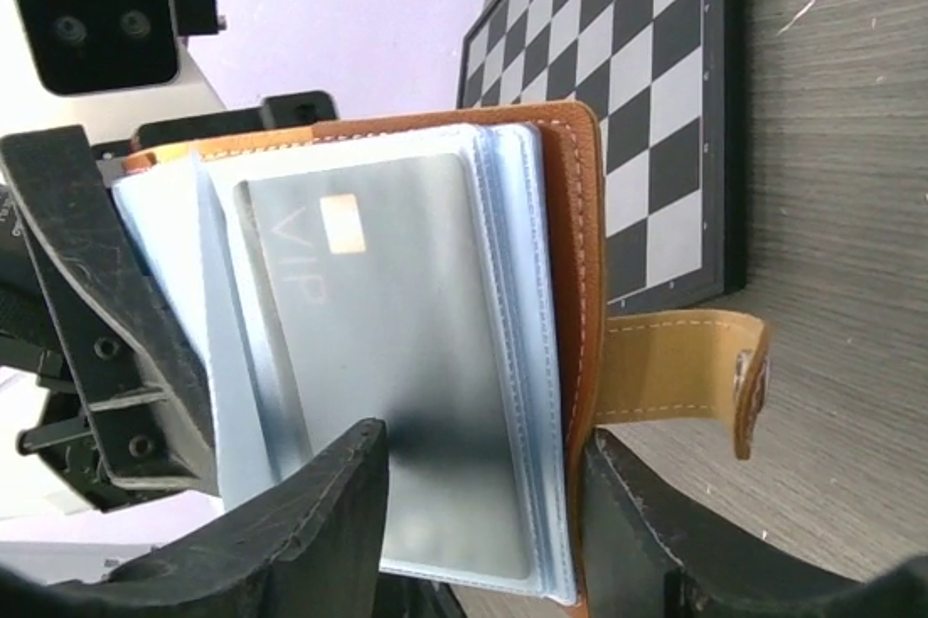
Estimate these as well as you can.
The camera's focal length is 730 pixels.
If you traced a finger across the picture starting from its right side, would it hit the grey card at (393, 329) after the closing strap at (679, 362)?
Yes
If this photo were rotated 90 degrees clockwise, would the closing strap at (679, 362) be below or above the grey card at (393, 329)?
Below
